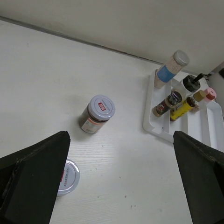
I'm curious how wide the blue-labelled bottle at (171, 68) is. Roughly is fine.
0.05 metres
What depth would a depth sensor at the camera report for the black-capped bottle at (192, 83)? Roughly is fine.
0.62 metres
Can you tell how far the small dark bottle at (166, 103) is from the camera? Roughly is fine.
0.57 metres
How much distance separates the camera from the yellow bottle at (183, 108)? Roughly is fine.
0.59 metres
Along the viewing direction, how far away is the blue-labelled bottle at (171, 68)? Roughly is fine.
0.61 metres
